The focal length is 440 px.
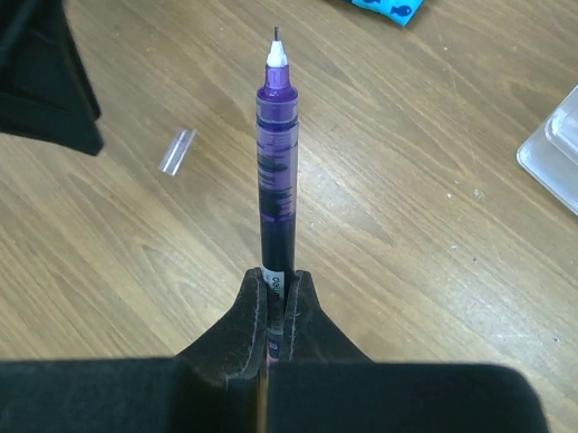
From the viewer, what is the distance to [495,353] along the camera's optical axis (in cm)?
29.6

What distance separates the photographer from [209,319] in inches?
13.64

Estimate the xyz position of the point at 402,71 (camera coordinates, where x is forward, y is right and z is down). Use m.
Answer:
(0.338, 0.088, -0.112)

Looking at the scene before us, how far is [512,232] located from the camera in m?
0.30

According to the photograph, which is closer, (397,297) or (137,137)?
(397,297)

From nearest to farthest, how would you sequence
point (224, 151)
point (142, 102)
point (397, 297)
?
point (397, 297) → point (224, 151) → point (142, 102)

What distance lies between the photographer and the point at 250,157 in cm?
35.7

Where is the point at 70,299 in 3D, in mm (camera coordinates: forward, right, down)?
(377, -187, 71)

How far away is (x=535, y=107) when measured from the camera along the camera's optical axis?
312mm

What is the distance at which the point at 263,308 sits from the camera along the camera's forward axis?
0.356 ft

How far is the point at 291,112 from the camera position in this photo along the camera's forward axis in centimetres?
9.3

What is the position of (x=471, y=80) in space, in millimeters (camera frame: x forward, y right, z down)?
(325, 137, -102)

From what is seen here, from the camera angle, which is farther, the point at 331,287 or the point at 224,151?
the point at 224,151

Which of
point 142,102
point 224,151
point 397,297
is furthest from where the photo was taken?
point 142,102

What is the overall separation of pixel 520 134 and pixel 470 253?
0.310 ft

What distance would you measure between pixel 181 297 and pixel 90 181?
134mm

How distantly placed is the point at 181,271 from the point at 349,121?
0.592 feet

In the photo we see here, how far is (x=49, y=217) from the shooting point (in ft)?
1.29

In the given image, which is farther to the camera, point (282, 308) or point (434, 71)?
point (434, 71)

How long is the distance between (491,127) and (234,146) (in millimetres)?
198

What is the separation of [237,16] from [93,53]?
0.14m

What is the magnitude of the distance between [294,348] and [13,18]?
0.23 m

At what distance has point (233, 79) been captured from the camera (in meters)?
0.37
